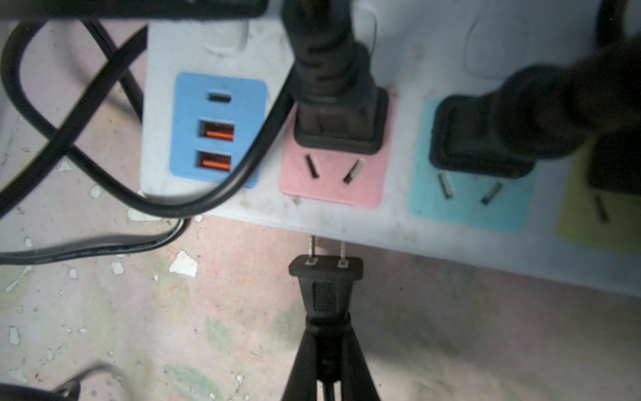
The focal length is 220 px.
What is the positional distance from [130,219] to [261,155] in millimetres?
101

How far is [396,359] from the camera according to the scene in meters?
0.105

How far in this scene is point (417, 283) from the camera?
0.102 meters

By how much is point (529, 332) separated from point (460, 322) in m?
0.028

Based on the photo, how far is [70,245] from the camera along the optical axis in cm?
12.8

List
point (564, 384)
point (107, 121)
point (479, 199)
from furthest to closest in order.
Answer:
point (107, 121) > point (564, 384) > point (479, 199)

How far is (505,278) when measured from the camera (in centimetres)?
9.6

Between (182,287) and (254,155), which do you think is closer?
(254,155)

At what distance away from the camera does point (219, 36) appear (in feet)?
0.244

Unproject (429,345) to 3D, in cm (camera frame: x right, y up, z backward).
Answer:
(4.9, -5.9, -10.3)

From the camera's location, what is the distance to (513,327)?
9.7 centimetres

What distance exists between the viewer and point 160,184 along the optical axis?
81 millimetres

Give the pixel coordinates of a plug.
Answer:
[326,278]

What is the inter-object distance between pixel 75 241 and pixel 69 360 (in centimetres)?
6.9

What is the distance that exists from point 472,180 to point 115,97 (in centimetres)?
16.8

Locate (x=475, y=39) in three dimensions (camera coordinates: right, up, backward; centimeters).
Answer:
(4.7, 4.8, -6.9)

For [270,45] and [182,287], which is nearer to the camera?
[270,45]

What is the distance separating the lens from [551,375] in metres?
0.096
